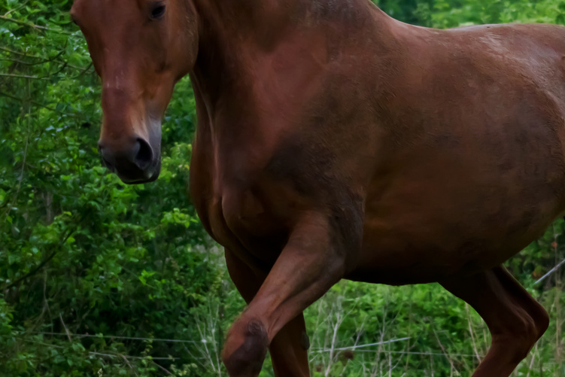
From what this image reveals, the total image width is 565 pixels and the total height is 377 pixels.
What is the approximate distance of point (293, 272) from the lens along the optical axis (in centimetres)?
914

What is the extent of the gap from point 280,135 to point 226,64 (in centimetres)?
37

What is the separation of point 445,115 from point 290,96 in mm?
1013

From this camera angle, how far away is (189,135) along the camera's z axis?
74.1 feet

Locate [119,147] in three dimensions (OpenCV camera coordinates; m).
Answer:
(-0.51, -0.13, 8.31)

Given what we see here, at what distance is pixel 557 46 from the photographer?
12.1m

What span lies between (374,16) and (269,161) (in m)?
1.20

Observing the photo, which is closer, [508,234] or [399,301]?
[508,234]

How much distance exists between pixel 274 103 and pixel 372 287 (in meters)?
16.5

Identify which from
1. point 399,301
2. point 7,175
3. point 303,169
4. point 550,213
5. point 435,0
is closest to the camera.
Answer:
point 303,169

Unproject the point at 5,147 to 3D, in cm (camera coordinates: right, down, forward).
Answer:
(-194, -29, 1871)

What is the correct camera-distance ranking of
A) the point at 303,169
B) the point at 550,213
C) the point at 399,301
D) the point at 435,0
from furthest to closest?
the point at 435,0, the point at 399,301, the point at 550,213, the point at 303,169

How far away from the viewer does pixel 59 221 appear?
1853 centimetres

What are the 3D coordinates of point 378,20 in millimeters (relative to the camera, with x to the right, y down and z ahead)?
(372, -653, 10303)

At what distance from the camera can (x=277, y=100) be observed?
374 inches

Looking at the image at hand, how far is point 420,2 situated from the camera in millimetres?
51943

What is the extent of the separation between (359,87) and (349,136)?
9.6 inches

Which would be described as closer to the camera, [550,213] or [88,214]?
[550,213]

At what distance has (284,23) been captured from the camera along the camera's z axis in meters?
9.82

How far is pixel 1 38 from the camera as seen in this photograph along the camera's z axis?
1747 cm

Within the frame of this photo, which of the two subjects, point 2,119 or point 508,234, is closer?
point 508,234

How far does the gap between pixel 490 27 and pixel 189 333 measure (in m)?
9.73

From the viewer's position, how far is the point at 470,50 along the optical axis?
36.0 feet
